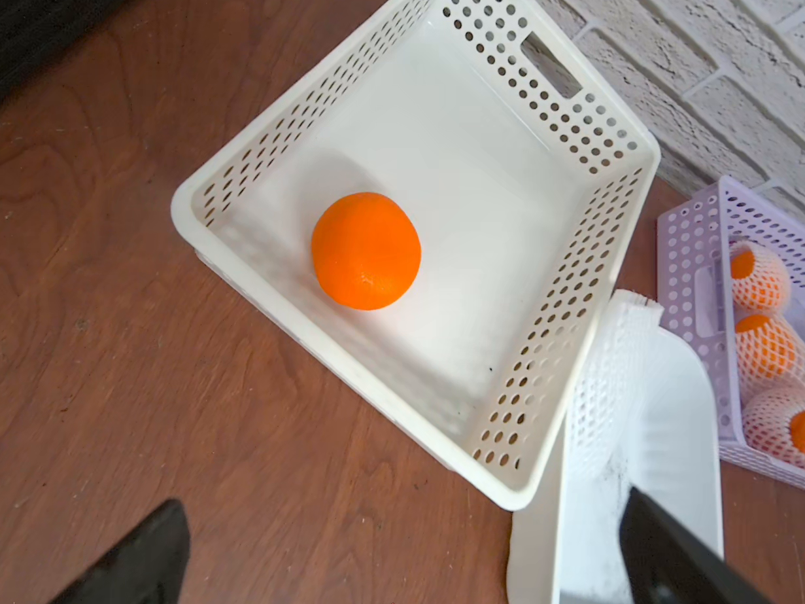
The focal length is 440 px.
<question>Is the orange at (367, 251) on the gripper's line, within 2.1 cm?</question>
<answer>No.</answer>
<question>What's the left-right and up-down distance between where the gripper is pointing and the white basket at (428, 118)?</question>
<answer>2 cm to the right and 1 cm up.</answer>
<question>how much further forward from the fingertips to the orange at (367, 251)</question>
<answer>20 cm.</answer>
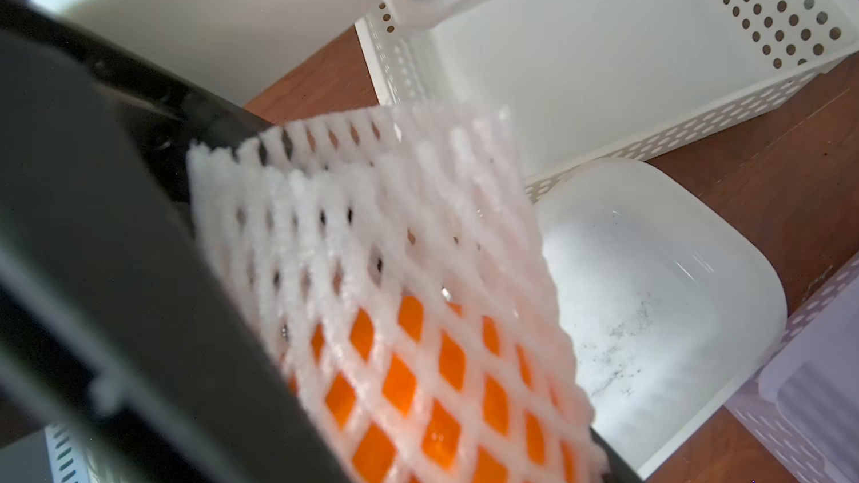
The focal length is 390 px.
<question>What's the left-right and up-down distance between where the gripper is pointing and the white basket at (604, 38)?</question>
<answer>18 cm to the right and 8 cm up.</answer>
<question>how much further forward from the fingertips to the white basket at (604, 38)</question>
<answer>36 cm.</answer>
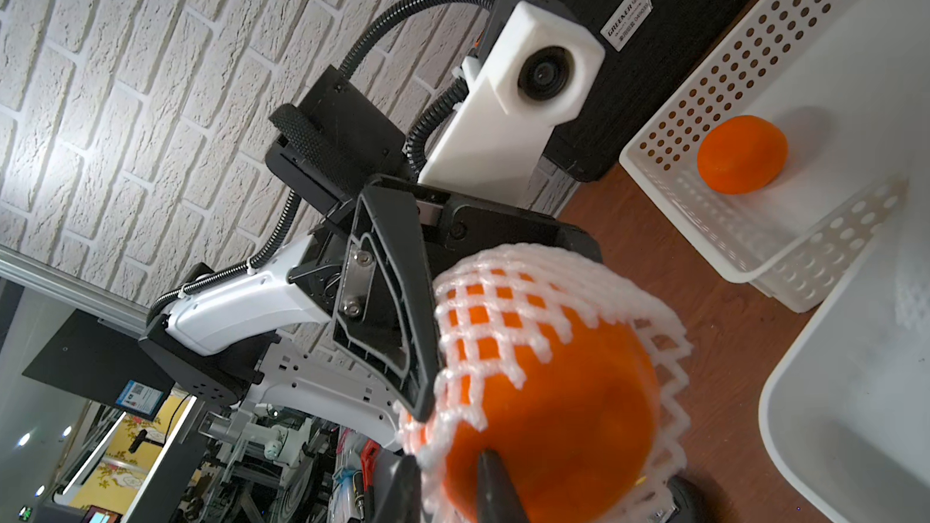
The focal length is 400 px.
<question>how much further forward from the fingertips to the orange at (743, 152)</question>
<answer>33 cm.</answer>
